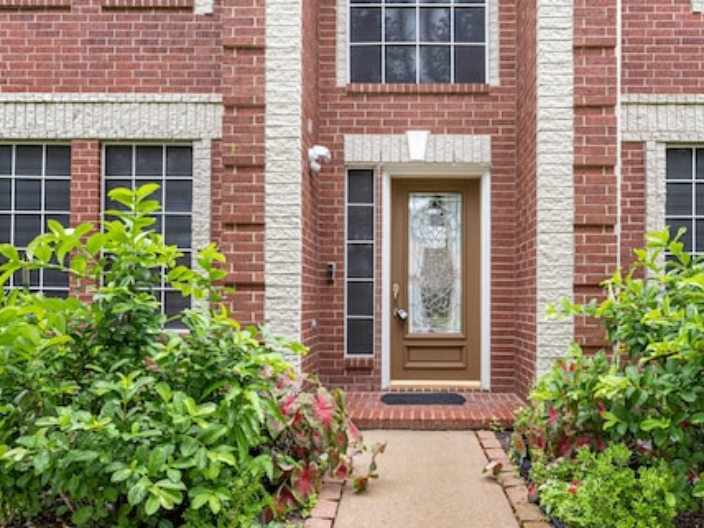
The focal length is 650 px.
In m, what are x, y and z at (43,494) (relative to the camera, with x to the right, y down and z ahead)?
(-1.35, 1.02, 2.96)

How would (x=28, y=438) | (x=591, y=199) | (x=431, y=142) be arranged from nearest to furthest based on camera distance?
(x=28, y=438) < (x=591, y=199) < (x=431, y=142)

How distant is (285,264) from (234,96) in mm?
1493

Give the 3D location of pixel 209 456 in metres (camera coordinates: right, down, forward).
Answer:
(-0.54, 0.74, 2.54)

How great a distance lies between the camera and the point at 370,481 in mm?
3932

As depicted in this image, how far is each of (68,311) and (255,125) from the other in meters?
3.20

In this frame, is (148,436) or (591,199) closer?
(148,436)

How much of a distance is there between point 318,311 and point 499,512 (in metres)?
3.33

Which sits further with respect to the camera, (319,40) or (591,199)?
(319,40)

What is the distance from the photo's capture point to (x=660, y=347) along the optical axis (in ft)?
8.97

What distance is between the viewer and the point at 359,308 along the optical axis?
21.2ft

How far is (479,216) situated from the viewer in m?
6.49

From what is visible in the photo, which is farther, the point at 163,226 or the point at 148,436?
the point at 163,226

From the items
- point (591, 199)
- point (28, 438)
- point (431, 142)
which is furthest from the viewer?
point (431, 142)

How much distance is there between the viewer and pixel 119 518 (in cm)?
268

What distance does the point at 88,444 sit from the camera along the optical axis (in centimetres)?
257

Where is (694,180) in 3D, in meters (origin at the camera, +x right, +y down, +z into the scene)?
(3.22, -0.79, 5.85)

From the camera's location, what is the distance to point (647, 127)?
19.0ft

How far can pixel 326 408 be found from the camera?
12.4 feet

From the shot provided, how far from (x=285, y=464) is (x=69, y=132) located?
4.35 metres

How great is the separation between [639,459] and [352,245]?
372 centimetres

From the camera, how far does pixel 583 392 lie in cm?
319

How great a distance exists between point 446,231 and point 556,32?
213 centimetres
